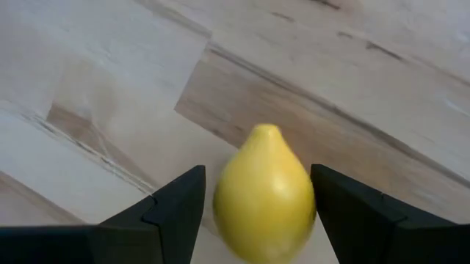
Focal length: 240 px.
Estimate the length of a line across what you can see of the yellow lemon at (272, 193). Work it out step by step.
Physical size ≈ 4.7 cm
Endpoints: (231, 249), (298, 160)
Size in pixels = √((298 - 231)² + (249 - 160)²) = 111 px
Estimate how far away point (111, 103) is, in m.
0.13
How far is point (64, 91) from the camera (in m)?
0.13
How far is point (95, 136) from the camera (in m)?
0.13
